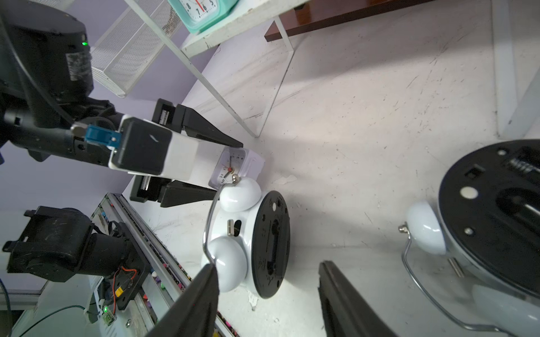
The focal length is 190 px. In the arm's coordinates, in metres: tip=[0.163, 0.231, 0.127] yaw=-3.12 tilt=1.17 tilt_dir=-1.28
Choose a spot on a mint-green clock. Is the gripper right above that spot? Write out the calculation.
Mint-green clock: at (199, 13)
Where the gripper would land: (334, 291)
Offset right in the picture ≈ -0.039 m
Offset up in the picture ≈ 0.210 m
Picture right, in the arm's axes = (cos(yaw), sin(yaw)) = (cos(-3.12), sin(-3.12)) = (-1.000, -0.022)
Picture up, in the arm's axes = (-sin(yaw), cos(yaw)) = (0.022, -1.000)
Move = offset right * picture right + offset up * picture up = -0.039 * (-1.000, -0.022) + 0.210 * (0.022, -1.000) = (0.044, -0.209) m
New position = tip + move = (0.163, 0.231) + (0.044, -0.209) = (0.207, 0.022) m
Length of the move = sqrt(0.044^2 + (-0.209)^2) = 0.214 m
Lined up (within 0.02 m)? 0.214 >= 0.02, so no
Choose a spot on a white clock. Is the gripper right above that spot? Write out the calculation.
White clock: at (240, 160)
Where the gripper would land: (334, 291)
Offset right in the picture ≈ -0.077 m
Offset up in the picture ≈ 0.133 m
Picture right, in the arm's axes = (cos(yaw), sin(yaw)) = (cos(-3.12), sin(-3.12)) = (-1.000, -0.022)
Picture up, in the arm's axes = (-sin(yaw), cos(yaw)) = (0.022, -1.000)
Move = offset right * picture right + offset up * picture up = -0.077 * (-1.000, -0.022) + 0.133 * (0.022, -1.000) = (0.080, -0.131) m
New position = tip + move = (0.163, 0.231) + (0.080, -0.131) = (0.243, 0.100) m
Length of the move = sqrt(0.080^2 + (-0.131)^2) = 0.153 m
Lined up (within 0.02 m)? 0.153 >= 0.02, so no
